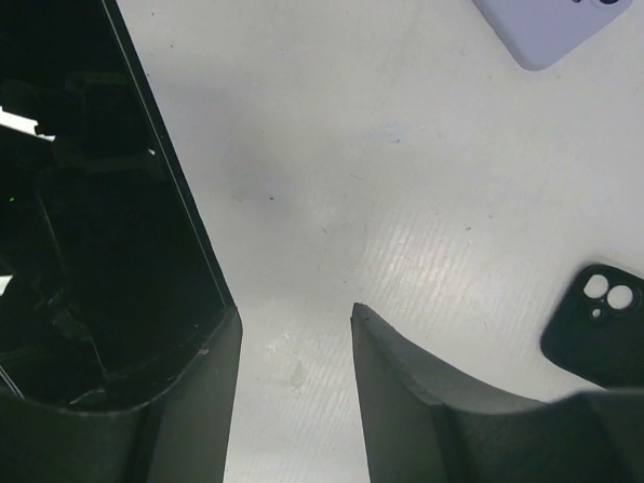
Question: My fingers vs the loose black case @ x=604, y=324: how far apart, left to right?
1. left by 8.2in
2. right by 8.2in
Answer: 2

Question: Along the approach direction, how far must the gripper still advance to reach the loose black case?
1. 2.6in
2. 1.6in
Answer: 1

